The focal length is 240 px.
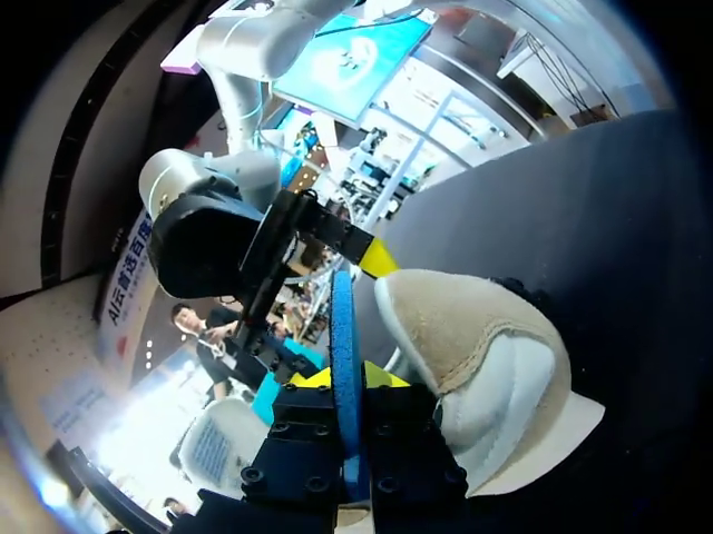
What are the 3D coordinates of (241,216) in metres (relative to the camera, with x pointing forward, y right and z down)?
(0.144, -0.077, -0.038)

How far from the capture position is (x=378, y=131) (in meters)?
2.545

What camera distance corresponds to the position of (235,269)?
16.2cm

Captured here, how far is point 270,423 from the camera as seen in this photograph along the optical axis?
15.38 inches

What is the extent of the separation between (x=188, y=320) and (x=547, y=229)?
1.930 metres

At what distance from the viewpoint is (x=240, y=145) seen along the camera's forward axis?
1.636ft

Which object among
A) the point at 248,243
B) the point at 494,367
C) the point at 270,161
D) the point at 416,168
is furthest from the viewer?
the point at 416,168

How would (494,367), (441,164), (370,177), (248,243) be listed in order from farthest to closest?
(441,164)
(370,177)
(248,243)
(494,367)

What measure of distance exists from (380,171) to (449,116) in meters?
1.235

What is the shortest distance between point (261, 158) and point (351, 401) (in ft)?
1.082

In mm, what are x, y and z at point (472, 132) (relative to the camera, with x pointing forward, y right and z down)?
(2438, 1566, -1852)

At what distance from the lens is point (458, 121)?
93.04 inches

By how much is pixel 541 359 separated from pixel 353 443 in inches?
2.82

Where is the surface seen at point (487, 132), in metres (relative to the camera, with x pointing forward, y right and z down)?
(2.343, 1.748, -1.841)

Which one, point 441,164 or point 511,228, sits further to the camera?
point 441,164

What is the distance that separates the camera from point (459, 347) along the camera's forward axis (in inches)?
2.53

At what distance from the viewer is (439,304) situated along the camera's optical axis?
0.230 feet

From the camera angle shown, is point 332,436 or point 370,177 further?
point 370,177

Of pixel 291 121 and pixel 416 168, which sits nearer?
pixel 416 168

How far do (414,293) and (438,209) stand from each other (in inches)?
18.01

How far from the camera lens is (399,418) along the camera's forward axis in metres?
0.070

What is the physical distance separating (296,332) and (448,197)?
117.69 inches

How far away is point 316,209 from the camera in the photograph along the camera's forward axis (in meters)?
0.151
